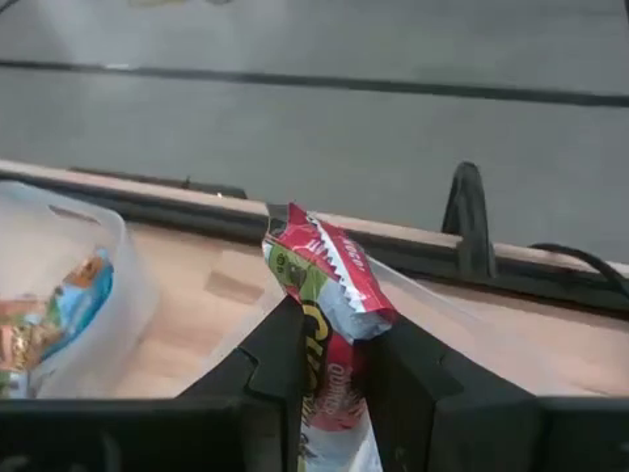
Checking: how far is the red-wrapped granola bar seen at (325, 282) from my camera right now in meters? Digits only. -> 0.09
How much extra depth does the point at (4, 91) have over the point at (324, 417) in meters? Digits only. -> 2.10
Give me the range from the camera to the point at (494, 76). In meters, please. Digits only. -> 1.81
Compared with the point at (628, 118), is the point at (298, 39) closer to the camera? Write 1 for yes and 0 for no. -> 0
